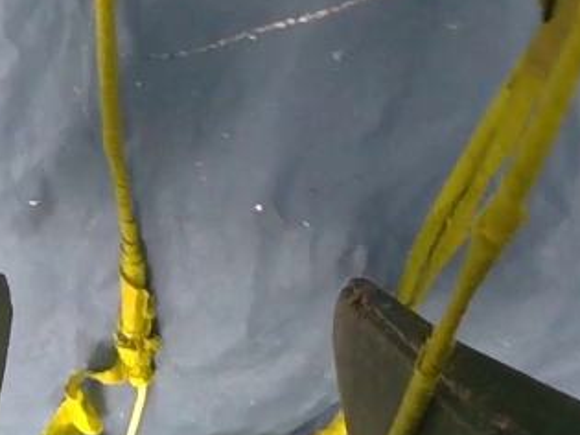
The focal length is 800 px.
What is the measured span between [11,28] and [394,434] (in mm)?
91

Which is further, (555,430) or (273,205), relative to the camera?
(273,205)

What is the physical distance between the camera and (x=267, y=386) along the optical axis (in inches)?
6.84

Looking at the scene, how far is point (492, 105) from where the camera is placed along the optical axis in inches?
5.39

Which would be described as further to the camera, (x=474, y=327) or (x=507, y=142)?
(x=474, y=327)

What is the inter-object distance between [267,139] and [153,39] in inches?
1.07

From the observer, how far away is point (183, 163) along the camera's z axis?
0.15 metres

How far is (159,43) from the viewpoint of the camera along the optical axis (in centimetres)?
13.6

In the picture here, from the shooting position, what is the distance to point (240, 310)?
16.5cm

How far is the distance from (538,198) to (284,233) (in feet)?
0.15

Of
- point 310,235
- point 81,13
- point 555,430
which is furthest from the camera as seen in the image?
point 310,235

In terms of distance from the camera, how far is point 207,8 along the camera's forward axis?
0.13m

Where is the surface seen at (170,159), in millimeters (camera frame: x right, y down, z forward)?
(-23, -11, 148)

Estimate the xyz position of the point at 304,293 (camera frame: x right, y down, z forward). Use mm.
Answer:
(2, 15, 160)

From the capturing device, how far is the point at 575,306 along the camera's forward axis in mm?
151

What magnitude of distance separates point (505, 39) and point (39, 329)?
0.11 meters

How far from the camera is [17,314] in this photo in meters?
0.17

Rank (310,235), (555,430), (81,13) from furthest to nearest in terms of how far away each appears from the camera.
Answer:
(310,235) → (81,13) → (555,430)

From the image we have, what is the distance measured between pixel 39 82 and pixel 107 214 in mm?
30

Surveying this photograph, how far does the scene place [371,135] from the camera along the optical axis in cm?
14.2

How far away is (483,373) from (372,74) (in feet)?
0.19

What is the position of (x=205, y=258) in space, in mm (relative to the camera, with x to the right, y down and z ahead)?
(-17, 8, 158)
